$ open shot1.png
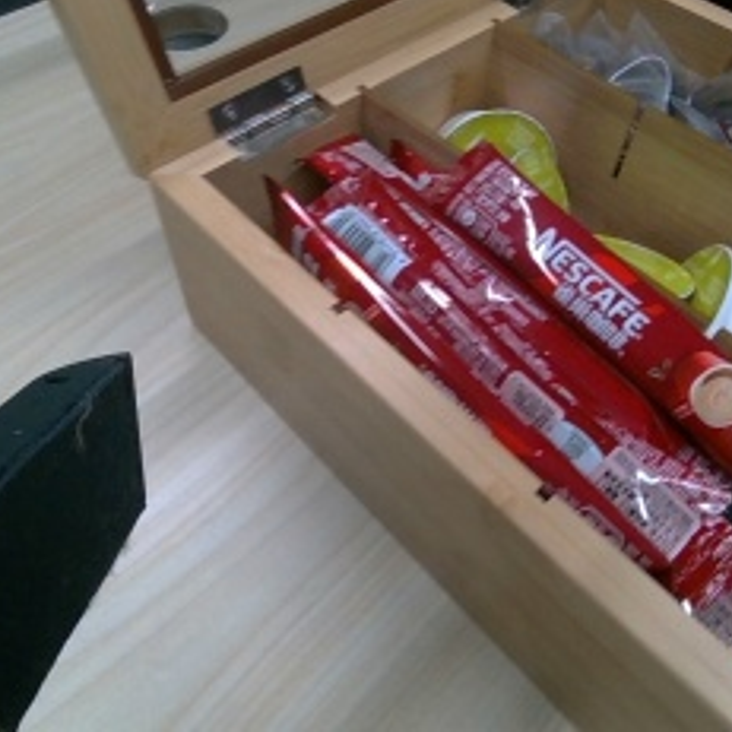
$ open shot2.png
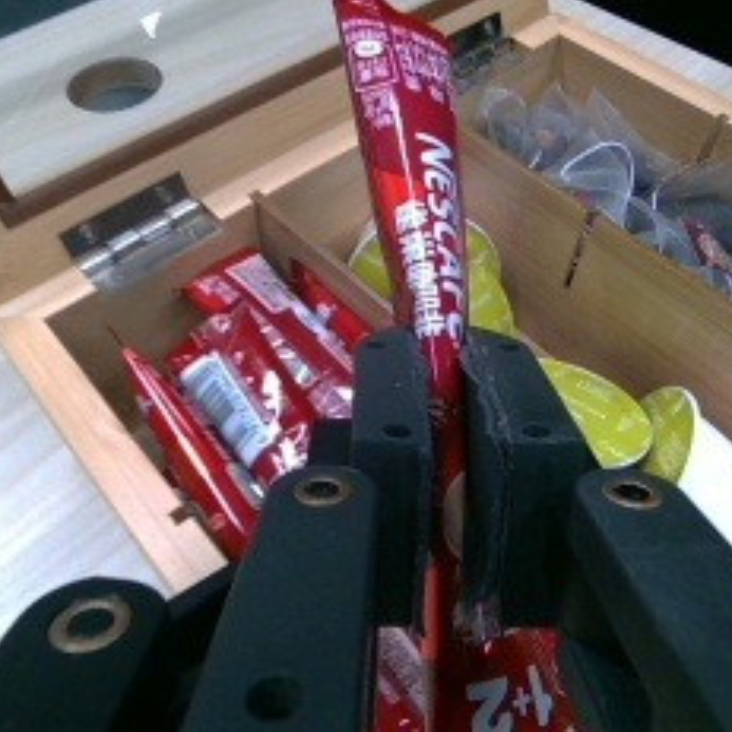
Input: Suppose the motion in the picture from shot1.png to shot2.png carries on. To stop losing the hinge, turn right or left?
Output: left
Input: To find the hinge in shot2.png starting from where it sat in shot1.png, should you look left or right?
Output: left
